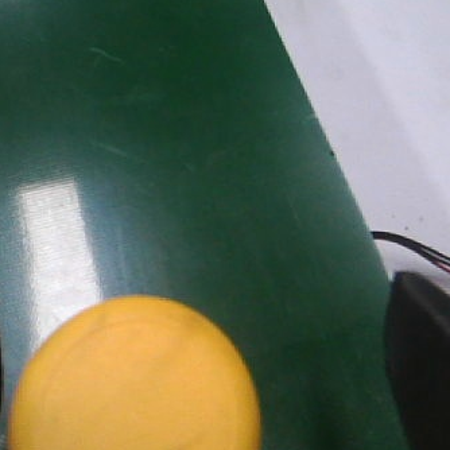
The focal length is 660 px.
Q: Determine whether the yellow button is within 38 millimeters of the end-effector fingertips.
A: Yes.
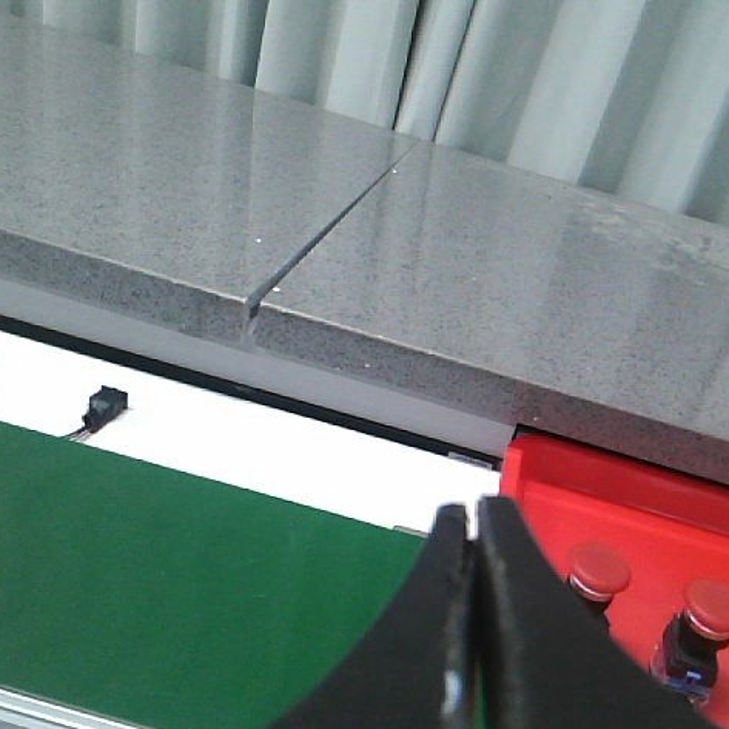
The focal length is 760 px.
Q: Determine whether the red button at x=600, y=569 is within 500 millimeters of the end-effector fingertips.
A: Yes.
